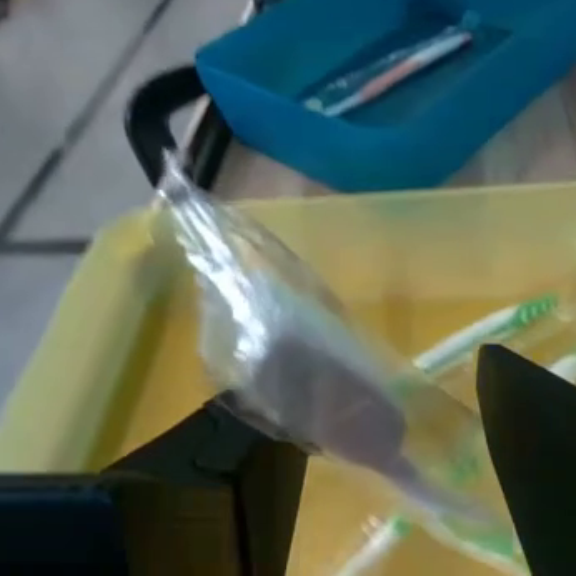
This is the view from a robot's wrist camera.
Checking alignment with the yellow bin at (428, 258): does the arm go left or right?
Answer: right
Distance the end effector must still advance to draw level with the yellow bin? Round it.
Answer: 6 inches
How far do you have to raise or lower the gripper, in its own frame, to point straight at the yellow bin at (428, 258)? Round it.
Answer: 1 inch down
